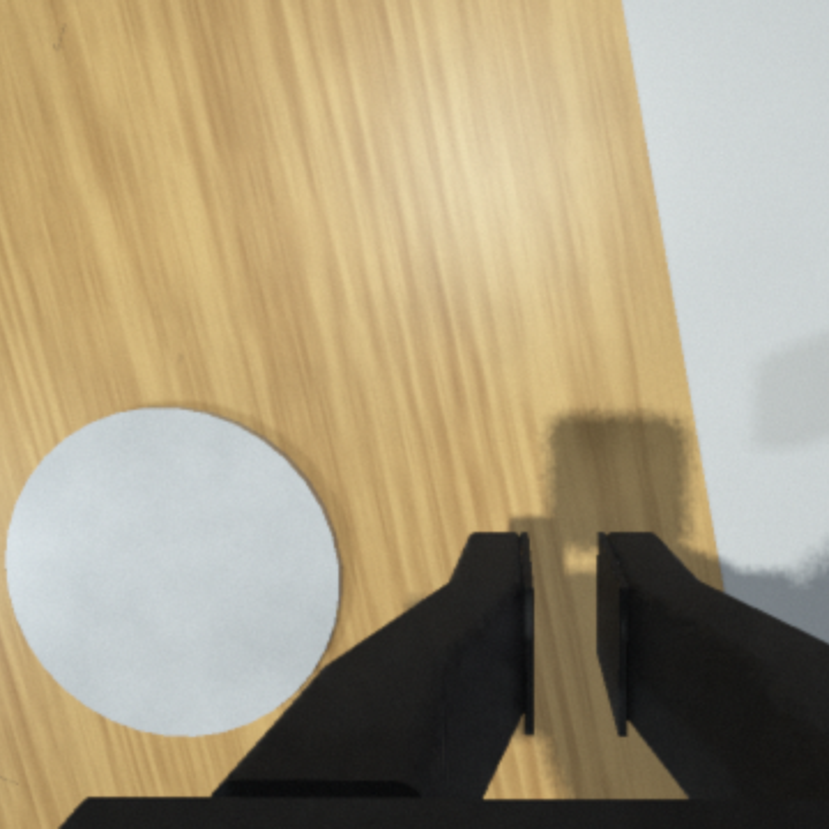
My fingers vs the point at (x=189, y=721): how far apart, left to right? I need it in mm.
102 left
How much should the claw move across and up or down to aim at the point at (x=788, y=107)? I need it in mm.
61 right, 104 up
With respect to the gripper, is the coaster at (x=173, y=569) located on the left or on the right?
left
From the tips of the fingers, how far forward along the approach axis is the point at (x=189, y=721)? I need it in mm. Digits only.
70
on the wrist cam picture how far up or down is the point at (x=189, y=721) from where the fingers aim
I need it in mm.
64 down
